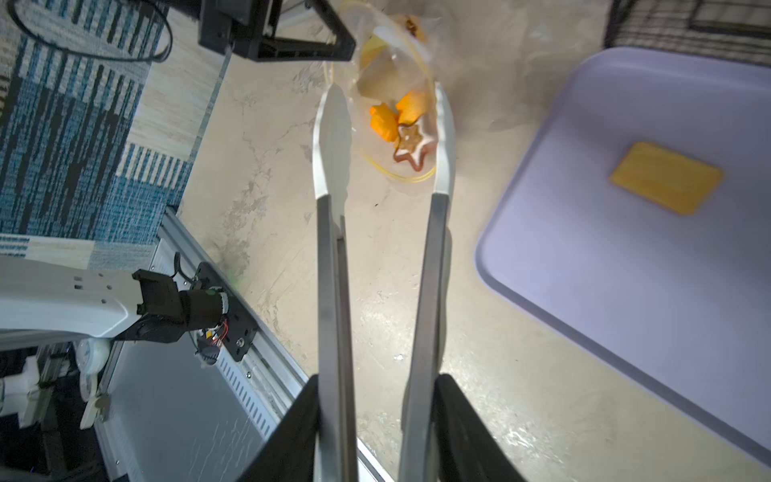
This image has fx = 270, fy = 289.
### Is the lilac tray at pixel (625, 291) at a distance of less than 21 inches from the tips of the gripper fingers? Write 1 for yes and 0 for no.
1

### need the TCP aimed at the brown star cookie at pixel (410, 146), camera frame up or down?
Should be up.

### The brown star cookie at pixel (410, 146), left of the hand or right of it?
For the brown star cookie at pixel (410, 146), it's right.

### Forward gap along the gripper's axis between gripper tips and the brown star cookie at pixel (410, 146)? Round it.
I'd say 10 inches.

